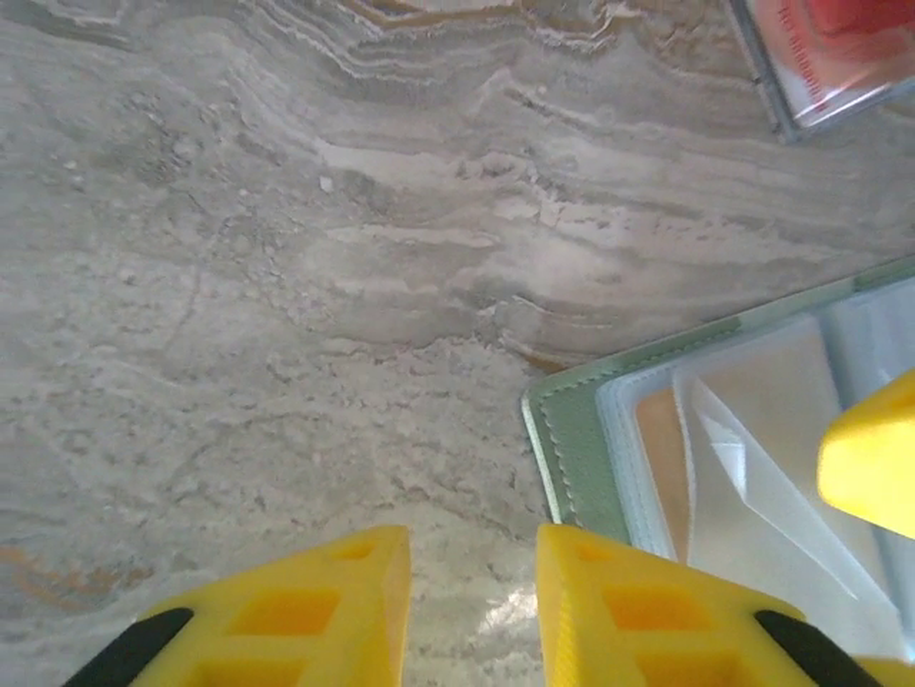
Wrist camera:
Is the tan card @ 658,442 further left than the gripper is?
A) Yes B) No
B
In the wrist camera, up or down from the end effector centerline, how far is the white-and-red card @ 832,49?
A) 8 centimeters down B) 8 centimeters up
B
If the hand keeps moving straight where it points, how far until the fingertips are level with the white-and-red card @ 832,49?
A) 8 centimeters B) 21 centimeters C) 13 centimeters
A
For alignment with the white-and-red card @ 832,49, would you move the gripper left or right?
A) right B) left
A
How far ahead, along the approach direction, is the tan card @ 658,442 from the gripper fingers?
A) 4 centimeters B) 2 centimeters
A
